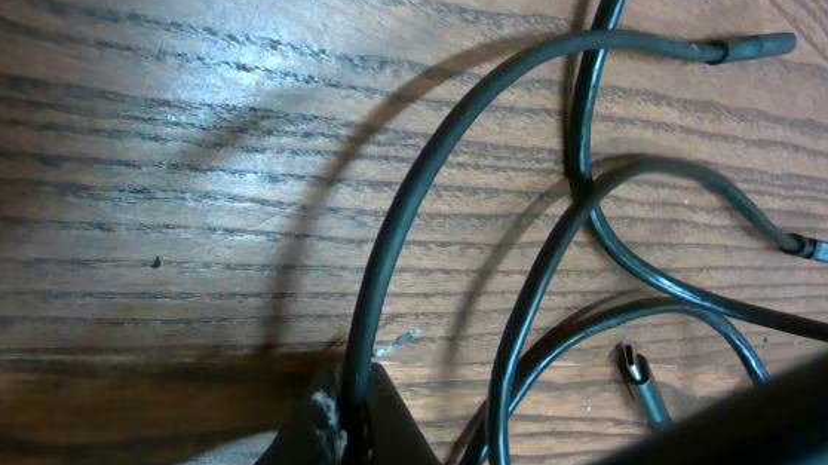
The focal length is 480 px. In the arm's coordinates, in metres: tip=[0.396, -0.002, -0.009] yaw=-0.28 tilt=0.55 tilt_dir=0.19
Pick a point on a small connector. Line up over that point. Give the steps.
Small connector: pixel (748, 48)
Going straight down, the gripper lands at: (344, 376)
Offset right in the picture ~ 0.133 m
Offset up in the picture ~ 0.073 m
Picture right, in the arm's axes = (cos(yaw), sin(yaw)) = (cos(-0.28), sin(-0.28)) = (0.961, -0.276)
Picture up, in the arm's axes = (-sin(yaw), cos(yaw)) = (0.276, 0.961)
Move = offset right * picture right + offset up * picture up = 0.133 * (0.961, -0.276) + 0.073 * (0.276, 0.961) = (0.148, 0.033) m
New position = tip + move = (0.396, -0.002) + (0.148, 0.033) = (0.544, 0.031) m
Distance to move = sqrt(0.148**2 + 0.033**2) = 0.152 m
Lined up already (within 0.02 m)? 0.152 >= 0.02, so no
